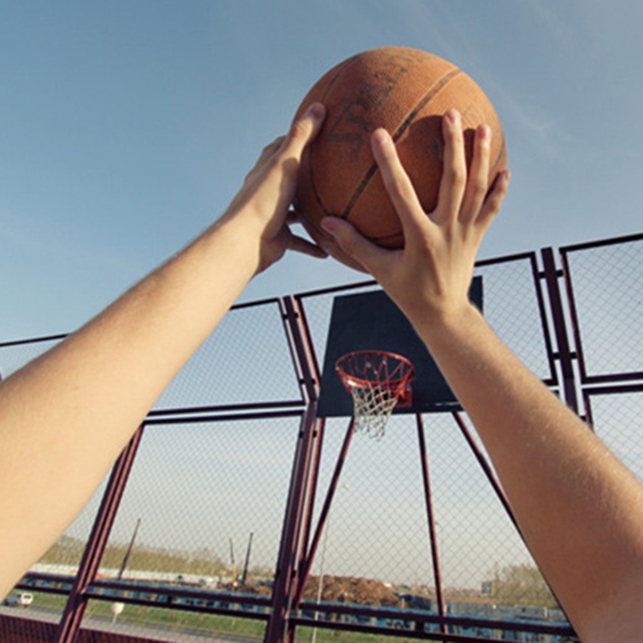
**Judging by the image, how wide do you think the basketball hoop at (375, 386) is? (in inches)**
approximately 20.9 inches

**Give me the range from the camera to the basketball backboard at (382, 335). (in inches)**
approximately 185.5 inches

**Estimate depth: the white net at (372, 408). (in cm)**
approximately 424.1 centimeters

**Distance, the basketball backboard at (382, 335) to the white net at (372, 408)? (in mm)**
approximately 632 millimeters

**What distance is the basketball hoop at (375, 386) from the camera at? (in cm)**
approximately 436.0 centimeters

